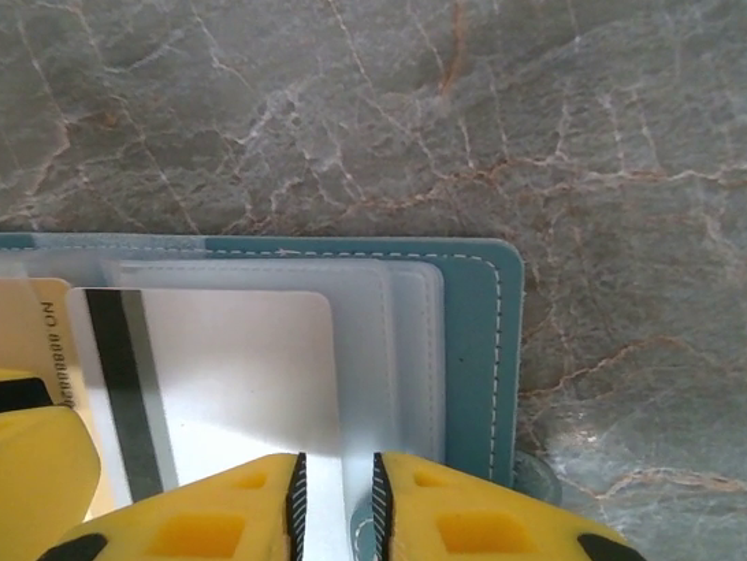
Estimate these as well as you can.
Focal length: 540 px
**I'm trying to aim at the white card near (237, 360) — tell me the sideways and up/down shift. (in millimeters) A rough figure will do.**
left: 20, then up: 12

**How much reach is still needed along the approach axis to get level with the white card near (237, 360)? (in millimeters) A rough figure will do. Leave out the unit.**
18

